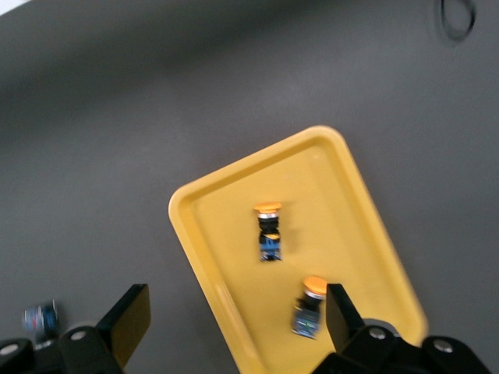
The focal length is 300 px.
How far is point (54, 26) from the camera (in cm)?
46.6
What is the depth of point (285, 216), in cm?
44.0
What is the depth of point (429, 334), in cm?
42.9
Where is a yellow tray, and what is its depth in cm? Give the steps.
Position in the image: (335, 239)
Opposite edges: (210, 306), (383, 226)
Apparent size = √((383 − 210)² + (306 − 226)²) = 191 px
Actual size ≈ 26.4 cm
Depth = focal length × actual size ÷ apparent size = 300 × 26.4 ÷ 191 = 41.5 cm
